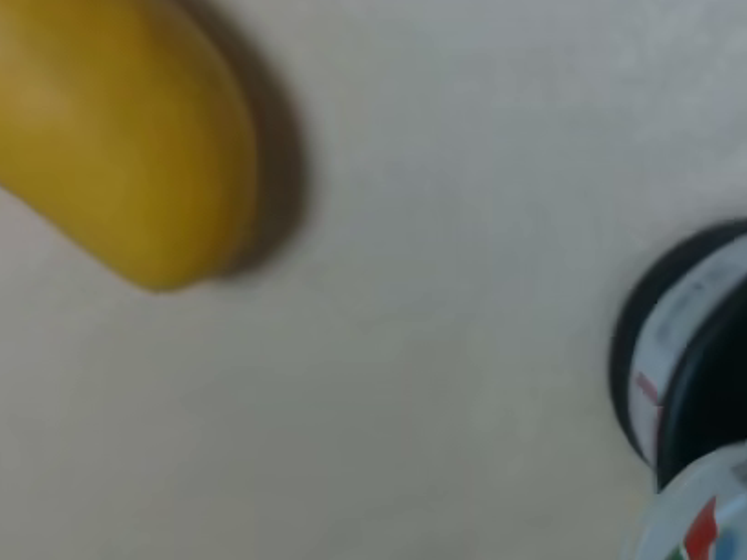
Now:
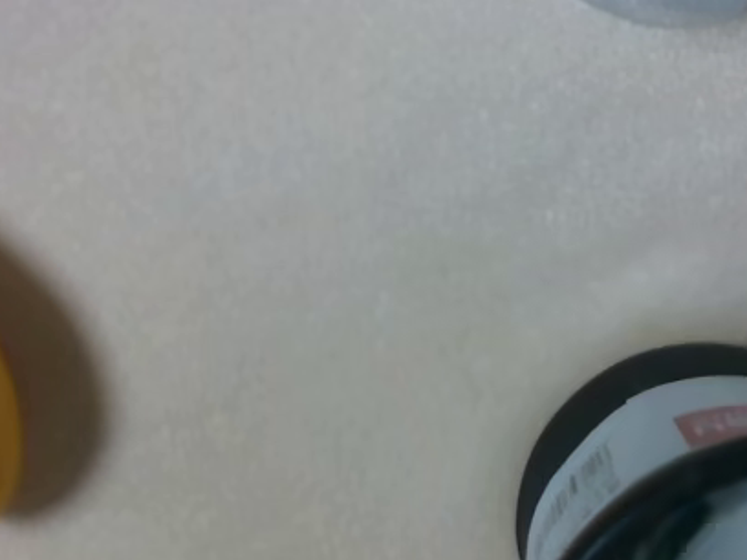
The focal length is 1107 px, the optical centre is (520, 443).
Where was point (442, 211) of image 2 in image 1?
[605, 80]
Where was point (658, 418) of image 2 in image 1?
out of view
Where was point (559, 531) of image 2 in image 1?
[689, 311]
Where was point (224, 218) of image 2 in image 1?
[437, 55]
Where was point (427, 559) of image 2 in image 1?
[537, 360]
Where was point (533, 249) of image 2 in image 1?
[669, 123]
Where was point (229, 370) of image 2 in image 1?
[415, 179]
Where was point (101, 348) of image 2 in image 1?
[318, 142]
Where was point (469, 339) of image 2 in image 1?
[606, 187]
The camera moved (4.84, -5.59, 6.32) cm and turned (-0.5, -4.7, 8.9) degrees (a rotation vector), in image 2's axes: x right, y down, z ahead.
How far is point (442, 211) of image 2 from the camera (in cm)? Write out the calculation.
Match in image 1: (605, 80)
Lens distortion: small
With the camera's turn undone = (605, 80) rotated by (0.5, 4.7, -8.9) degrees = (638, 51)
Shift in x = 638 - 442 = 196 px
Pixels from centre = 638 - 520 = 118 px
Depth = (focal length × move right - pixels from centre × move ahead) / shift = (1107 × 4.84 - 118 × 6.32) / 196 = (5357.88 - 745.76) / 196 = 4612.12 / 196 = 23.5 cm
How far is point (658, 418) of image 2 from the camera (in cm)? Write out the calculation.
Match in image 1: out of view, so can't triangulate
Estimated depth ≈ 19.7 cm
